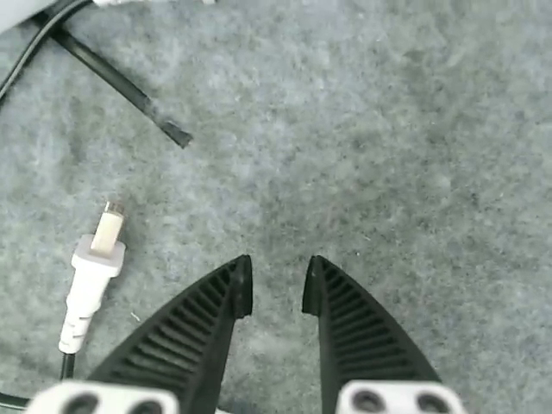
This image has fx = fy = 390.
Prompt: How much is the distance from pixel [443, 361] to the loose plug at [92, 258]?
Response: 5.2 inches

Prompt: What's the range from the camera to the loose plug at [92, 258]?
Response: 4.9 inches

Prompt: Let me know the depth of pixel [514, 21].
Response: 5.5 inches

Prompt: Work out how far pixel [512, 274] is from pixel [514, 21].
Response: 3.7 inches

